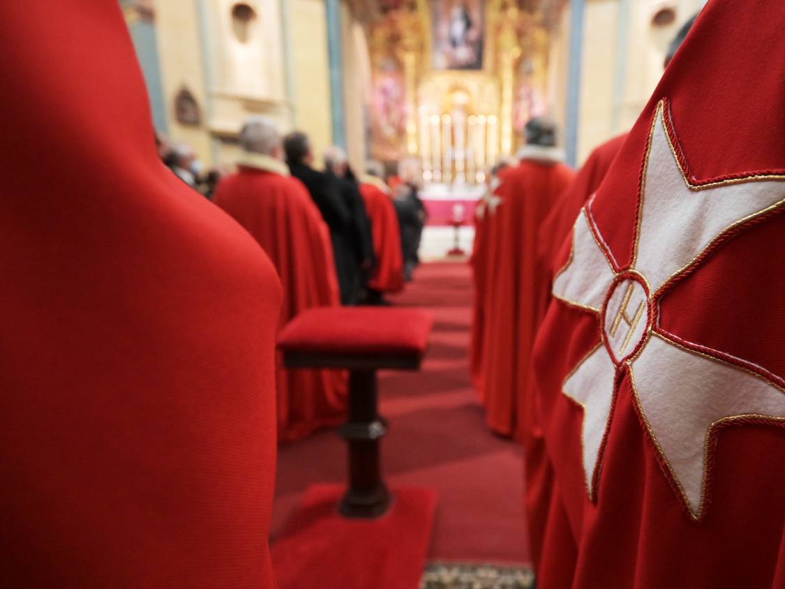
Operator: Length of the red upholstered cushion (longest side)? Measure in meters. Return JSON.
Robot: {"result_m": 0.48}
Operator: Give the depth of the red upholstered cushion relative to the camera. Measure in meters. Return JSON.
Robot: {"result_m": 1.75}
